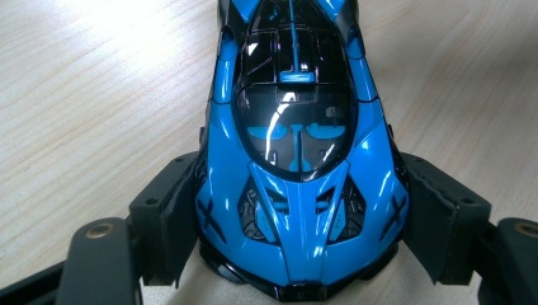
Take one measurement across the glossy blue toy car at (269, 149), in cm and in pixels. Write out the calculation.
Real size ≈ 5.9 cm
Edges: (201, 149), (396, 149)
Apparent size = 396 − 201 = 195 px
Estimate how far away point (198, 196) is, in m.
0.078
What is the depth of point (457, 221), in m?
0.062
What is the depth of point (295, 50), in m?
0.088
